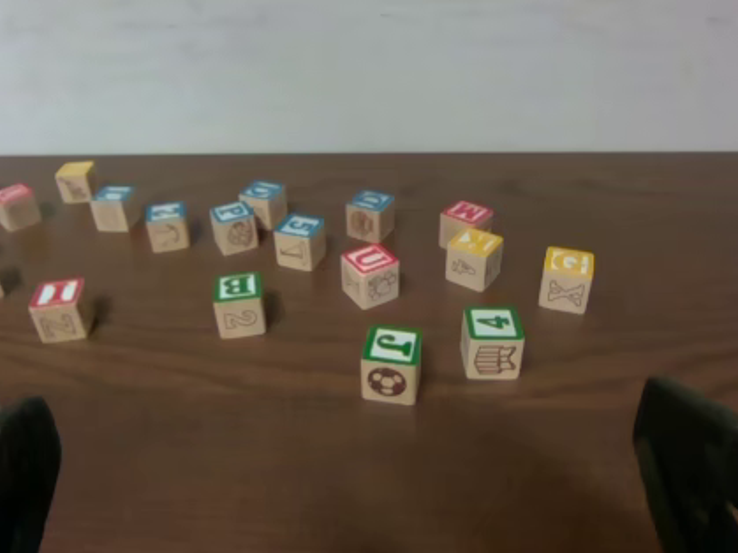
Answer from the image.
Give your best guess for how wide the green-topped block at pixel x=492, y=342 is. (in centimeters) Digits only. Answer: 3.4
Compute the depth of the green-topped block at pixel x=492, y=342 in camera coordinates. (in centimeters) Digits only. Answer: 31.7
